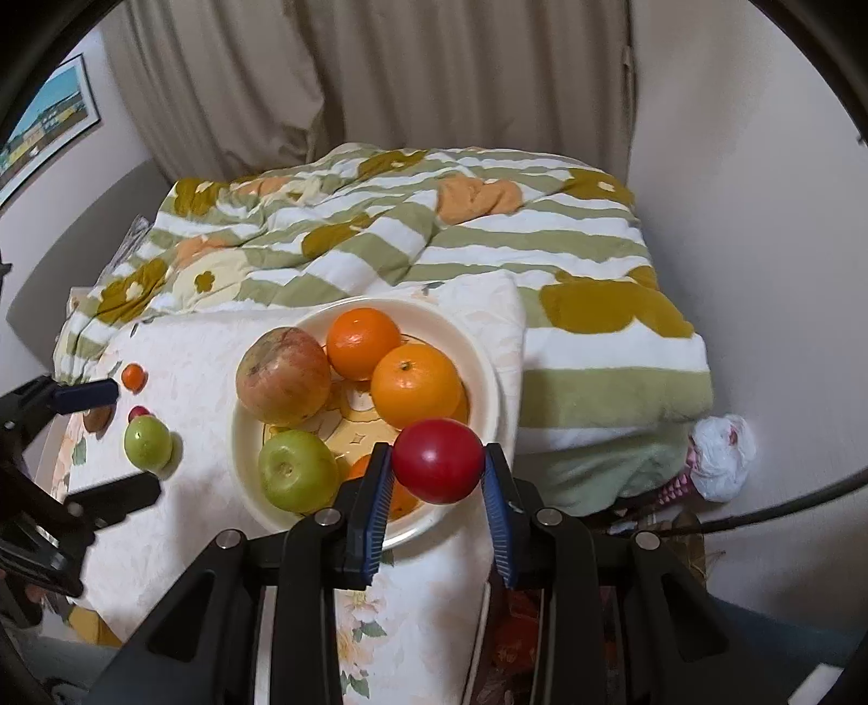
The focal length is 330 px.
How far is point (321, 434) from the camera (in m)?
0.24
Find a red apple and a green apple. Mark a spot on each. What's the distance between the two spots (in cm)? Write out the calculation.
Red apple: pixel (438, 459), depth: about 10.5 cm
Green apple: pixel (299, 475), depth: about 17.4 cm
Difference in the image plane: about 8.5 cm
Depth difference = 17.4 - 10.5 = 6.9 cm
Total distance = sqrt(difference in the image plane^2 + depth difference^2) = sqrt(8.5^2 + 6.9^2) = 10.9 cm
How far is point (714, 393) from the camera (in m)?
0.52
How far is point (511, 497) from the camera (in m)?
0.09
